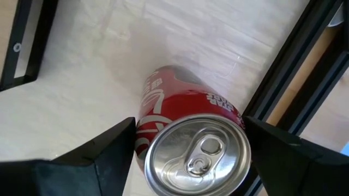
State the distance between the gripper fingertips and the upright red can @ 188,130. 24 mm
